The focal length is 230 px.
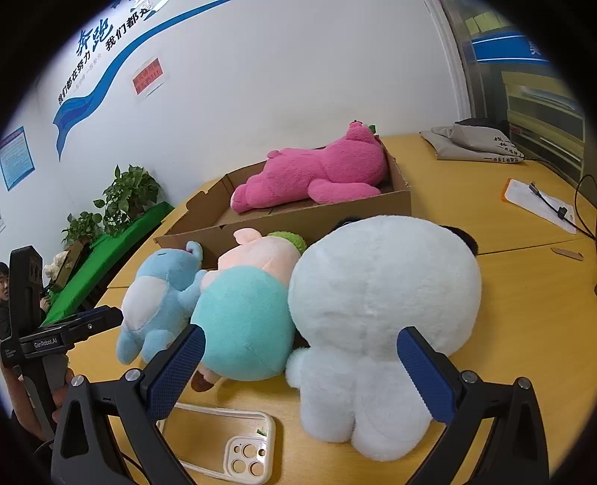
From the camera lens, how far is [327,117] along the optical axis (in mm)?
838

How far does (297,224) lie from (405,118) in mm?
849

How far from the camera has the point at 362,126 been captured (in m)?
0.37

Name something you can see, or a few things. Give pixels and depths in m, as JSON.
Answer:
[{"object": "white plush", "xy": [384, 309], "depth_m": 0.121}]

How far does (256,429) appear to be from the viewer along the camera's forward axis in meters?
0.17

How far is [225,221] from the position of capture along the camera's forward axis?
546mm

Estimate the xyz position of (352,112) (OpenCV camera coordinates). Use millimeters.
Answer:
(221, -610, 805)

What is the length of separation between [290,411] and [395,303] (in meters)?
0.15

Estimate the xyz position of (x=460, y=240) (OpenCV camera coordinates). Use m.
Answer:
(0.124, -0.014, 0.145)

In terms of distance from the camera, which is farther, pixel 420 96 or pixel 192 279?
pixel 420 96

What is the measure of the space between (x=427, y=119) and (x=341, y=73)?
41.1cm

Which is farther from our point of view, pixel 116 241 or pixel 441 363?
pixel 116 241

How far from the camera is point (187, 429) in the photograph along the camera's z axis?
17.5 centimetres

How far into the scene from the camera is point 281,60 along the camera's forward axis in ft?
2.27

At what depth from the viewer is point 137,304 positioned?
0.806 feet

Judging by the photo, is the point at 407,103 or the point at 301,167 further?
the point at 407,103

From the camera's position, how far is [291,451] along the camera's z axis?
0.15m

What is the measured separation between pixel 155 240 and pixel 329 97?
845mm
